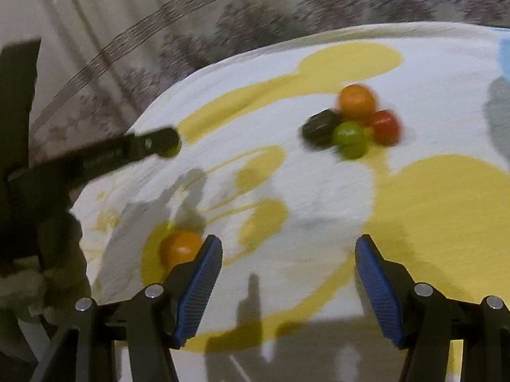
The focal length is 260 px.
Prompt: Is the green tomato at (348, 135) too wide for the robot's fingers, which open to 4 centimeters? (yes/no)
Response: No

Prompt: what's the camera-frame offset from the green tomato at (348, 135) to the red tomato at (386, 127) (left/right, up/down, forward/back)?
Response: Right by 3.0 centimeters / up by 0.6 centimeters / back by 0.5 centimeters

